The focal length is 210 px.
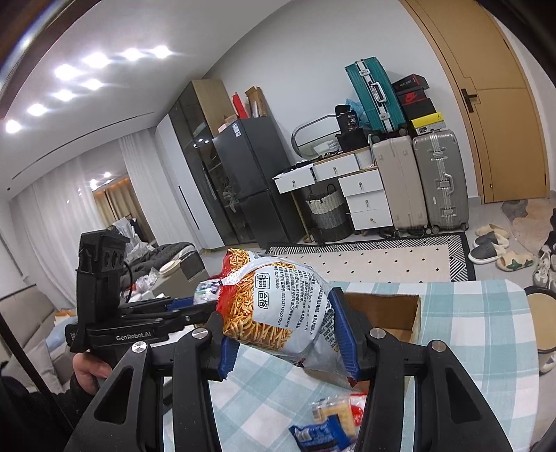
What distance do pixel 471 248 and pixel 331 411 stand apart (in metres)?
1.408

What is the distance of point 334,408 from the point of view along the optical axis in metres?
0.241

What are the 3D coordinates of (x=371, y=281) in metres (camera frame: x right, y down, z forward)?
(0.533, 0.254, 1.255)

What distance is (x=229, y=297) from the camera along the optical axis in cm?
9.3

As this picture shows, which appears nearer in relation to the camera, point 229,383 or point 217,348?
point 217,348

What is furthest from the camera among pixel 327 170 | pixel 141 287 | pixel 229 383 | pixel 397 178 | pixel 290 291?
pixel 327 170

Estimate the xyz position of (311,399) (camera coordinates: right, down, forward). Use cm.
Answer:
(4.4, 29.4, 31.5)

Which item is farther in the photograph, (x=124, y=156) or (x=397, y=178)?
(x=124, y=156)

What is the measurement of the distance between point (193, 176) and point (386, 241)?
270.7 centimetres

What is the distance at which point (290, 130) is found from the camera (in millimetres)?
2195

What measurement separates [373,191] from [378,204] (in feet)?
0.373

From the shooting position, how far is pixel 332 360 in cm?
9.6

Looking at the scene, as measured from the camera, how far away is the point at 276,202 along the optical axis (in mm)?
2175

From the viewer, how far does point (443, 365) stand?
0.051 metres

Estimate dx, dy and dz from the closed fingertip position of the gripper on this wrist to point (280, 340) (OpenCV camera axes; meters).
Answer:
(-0.004, 0.009, -0.040)

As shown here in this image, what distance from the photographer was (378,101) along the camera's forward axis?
3.997 ft

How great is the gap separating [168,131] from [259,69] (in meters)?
1.728

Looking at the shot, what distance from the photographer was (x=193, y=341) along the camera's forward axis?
0.071 meters

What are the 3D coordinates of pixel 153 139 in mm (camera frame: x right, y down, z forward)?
(-2386, -1808, 2940)

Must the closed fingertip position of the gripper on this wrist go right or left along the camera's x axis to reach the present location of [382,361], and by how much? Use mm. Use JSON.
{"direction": "right", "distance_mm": 32}

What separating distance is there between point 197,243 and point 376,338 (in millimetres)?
3885

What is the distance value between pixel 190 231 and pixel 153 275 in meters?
2.367

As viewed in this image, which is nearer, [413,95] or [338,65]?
[413,95]

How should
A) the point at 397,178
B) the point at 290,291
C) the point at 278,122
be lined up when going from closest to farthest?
the point at 290,291 → the point at 397,178 → the point at 278,122

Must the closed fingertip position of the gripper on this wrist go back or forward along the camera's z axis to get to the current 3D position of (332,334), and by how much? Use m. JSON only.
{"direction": "back", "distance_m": 0.029}

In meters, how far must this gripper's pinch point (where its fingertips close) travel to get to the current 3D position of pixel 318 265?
1.639

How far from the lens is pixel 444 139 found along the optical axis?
3.401 ft
